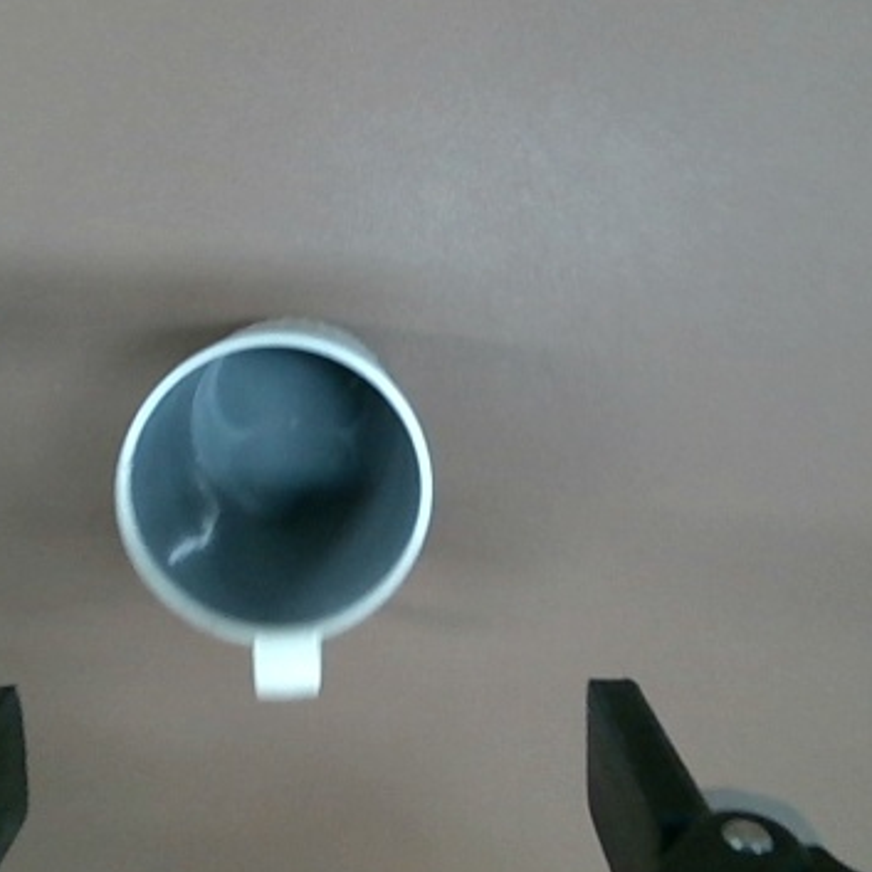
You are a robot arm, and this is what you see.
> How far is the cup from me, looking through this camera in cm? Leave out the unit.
35.0
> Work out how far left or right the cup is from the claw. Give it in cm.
left: 2.3
